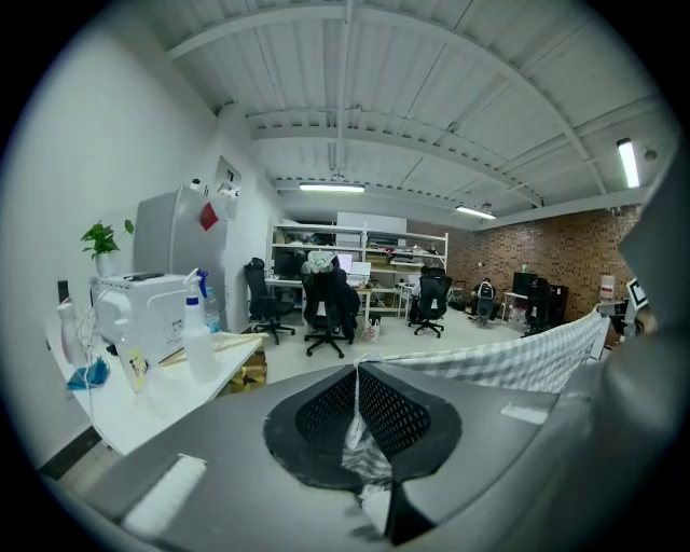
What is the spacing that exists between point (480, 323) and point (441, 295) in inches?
68.18

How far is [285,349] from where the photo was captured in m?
1.85

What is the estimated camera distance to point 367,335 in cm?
226.0

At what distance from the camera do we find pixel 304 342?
2.10 metres

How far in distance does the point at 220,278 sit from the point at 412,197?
12.596 feet

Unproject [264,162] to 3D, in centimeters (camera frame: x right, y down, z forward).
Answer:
(-151.4, -213.7, 236.6)

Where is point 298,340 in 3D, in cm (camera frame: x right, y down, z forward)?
(-70.1, 84.4, 213.7)

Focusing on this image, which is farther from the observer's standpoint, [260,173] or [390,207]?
[390,207]

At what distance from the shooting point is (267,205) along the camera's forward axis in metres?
2.91

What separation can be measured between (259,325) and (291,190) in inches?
121.95

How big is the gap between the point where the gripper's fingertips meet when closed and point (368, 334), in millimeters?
2289

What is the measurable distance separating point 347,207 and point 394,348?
3.19m

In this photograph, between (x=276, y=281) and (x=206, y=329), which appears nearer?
(x=206, y=329)

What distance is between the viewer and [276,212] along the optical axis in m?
3.38

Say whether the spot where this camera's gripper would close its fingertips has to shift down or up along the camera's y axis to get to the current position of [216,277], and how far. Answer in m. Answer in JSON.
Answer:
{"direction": "up", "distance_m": 0.071}

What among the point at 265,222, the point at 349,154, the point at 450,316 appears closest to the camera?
the point at 349,154

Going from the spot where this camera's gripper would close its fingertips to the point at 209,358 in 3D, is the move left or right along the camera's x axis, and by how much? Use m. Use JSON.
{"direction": "left", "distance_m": 0.371}

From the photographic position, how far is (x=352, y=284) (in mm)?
2564

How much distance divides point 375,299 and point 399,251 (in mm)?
1156

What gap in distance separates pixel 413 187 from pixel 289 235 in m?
3.02

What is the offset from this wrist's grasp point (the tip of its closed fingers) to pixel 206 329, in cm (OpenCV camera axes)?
(-37.1, 7.3, 21.8)

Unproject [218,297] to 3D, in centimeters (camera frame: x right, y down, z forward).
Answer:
(-101.0, 13.3, 106.1)

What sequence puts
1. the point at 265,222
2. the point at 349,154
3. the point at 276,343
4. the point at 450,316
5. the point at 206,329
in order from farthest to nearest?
the point at 450,316, the point at 265,222, the point at 349,154, the point at 276,343, the point at 206,329

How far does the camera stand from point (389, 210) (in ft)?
12.30

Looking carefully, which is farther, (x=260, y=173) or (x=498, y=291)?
(x=498, y=291)

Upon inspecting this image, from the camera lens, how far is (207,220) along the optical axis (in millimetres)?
865

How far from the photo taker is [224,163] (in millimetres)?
1230
